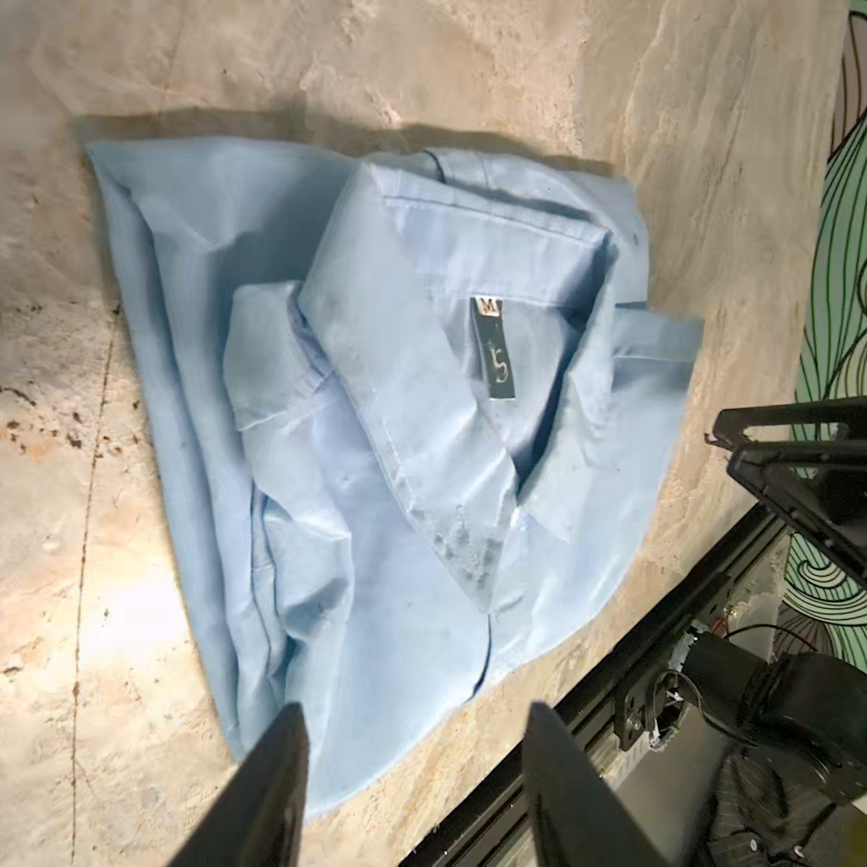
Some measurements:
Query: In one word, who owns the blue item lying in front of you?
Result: Unknown; the photo can't show that.
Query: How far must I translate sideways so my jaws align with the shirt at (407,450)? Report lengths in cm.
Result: left: 0.1
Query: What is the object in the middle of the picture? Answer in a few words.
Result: A light blue collared shirt
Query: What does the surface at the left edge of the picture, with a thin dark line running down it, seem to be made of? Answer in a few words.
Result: Stone or stone-look tile
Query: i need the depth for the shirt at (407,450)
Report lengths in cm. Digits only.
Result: 16.4
